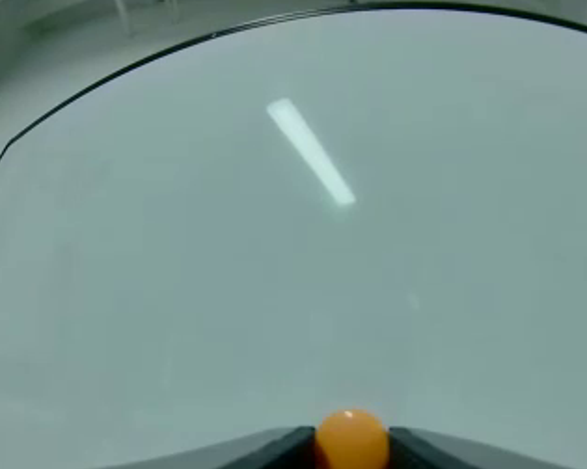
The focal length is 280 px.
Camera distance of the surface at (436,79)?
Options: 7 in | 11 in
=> 7 in
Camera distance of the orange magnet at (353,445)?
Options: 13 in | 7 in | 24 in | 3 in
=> 3 in
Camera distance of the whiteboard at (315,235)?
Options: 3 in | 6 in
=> 6 in
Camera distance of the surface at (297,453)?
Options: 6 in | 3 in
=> 3 in
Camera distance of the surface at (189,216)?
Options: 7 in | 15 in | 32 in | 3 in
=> 7 in
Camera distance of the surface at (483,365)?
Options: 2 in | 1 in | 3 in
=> 3 in
